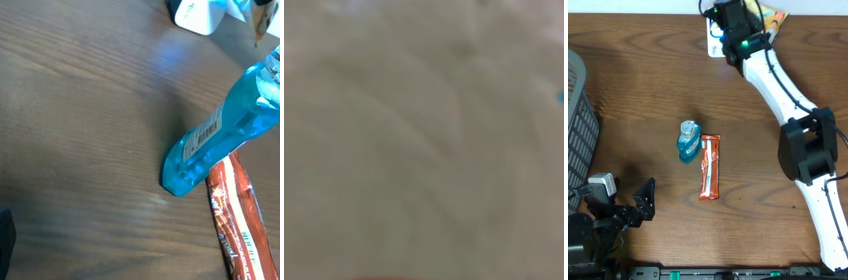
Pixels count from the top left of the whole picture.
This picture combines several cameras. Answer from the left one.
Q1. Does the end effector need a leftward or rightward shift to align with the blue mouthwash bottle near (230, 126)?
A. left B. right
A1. B.

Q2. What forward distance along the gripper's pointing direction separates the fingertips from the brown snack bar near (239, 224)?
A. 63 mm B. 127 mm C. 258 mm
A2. B.

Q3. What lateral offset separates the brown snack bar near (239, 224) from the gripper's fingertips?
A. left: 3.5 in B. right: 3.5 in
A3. B.

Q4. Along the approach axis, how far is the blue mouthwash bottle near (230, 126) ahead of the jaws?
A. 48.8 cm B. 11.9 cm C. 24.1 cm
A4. B.

